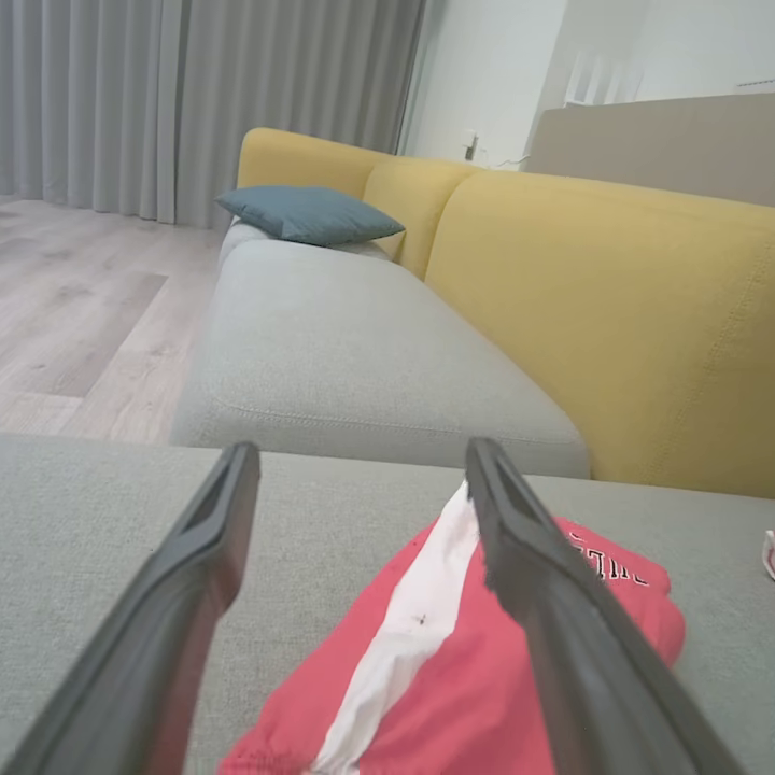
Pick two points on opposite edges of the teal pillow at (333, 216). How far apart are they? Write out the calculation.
True size ≈ 55.1 cm
Opposite edges: (231, 213), (393, 219)
Size in pixels = √((393 − 231)² + (219 − 213)²) = 162 px
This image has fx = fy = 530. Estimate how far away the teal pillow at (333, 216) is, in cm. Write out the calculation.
Distance = focal length × true size ÷ size in pixels = 530 × 55.1 ÷ 162 = 180.3 cm
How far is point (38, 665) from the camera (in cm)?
24.6
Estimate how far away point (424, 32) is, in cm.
320.4
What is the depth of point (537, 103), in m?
1.739
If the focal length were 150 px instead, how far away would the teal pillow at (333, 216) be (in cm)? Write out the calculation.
Distance = focal length × true size ÷ size in pixels = 150 × 55.1 ÷ 162 = 51.0 cm
